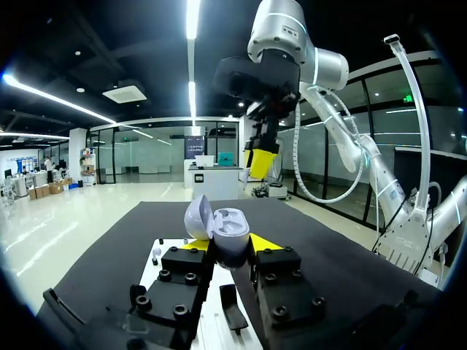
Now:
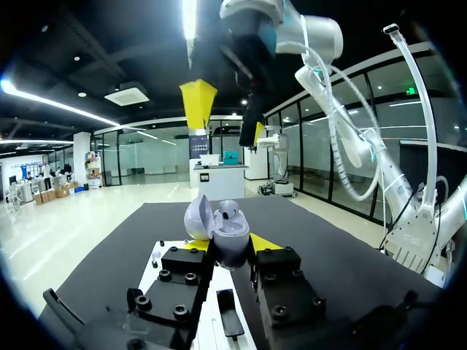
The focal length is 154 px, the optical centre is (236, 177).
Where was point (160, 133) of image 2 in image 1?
[155, 132]
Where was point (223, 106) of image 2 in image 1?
[220, 107]
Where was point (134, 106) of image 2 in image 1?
[131, 104]
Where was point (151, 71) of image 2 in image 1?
[150, 69]
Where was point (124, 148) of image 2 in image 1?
[119, 146]
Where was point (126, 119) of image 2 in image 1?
[123, 116]
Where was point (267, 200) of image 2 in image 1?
[264, 203]
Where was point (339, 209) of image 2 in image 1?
[332, 213]
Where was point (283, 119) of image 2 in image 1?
[279, 123]
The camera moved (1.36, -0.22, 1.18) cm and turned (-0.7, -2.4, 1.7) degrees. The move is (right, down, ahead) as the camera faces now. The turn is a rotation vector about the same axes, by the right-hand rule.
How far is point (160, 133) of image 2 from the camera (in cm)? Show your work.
Same point in image 1: (155, 132)
Lens distortion: too large to triangulate
Depth by eye ≈ 470.6 cm
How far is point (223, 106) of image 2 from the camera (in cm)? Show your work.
Same point in image 1: (220, 107)
Lens distortion: too large to triangulate
Depth by eye ≈ 459.4 cm
